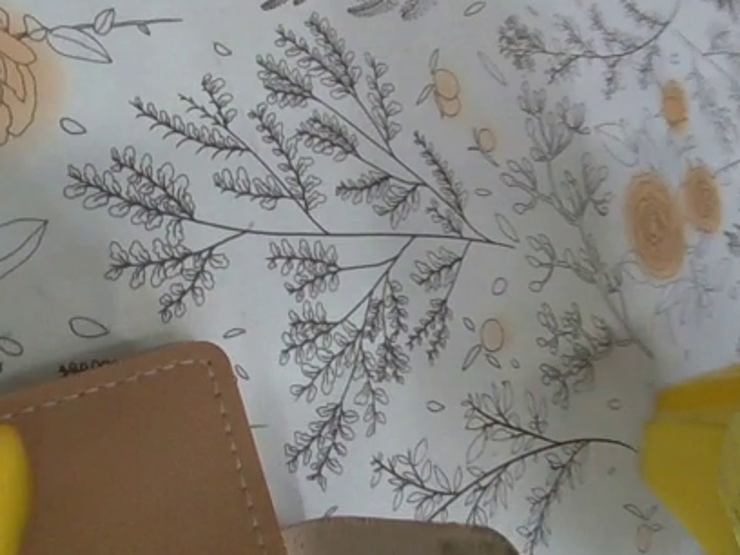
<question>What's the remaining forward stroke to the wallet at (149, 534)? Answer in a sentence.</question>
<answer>Along the tool axis, the wallet at (149, 534) sits beyond the tool tip by 0.9 centimetres.</answer>
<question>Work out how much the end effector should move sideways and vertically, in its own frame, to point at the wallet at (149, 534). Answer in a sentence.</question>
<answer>Aligning the claw with the wallet at (149, 534) in the end effector's frame takes 3.6 centimetres left and 2.7 centimetres down.</answer>
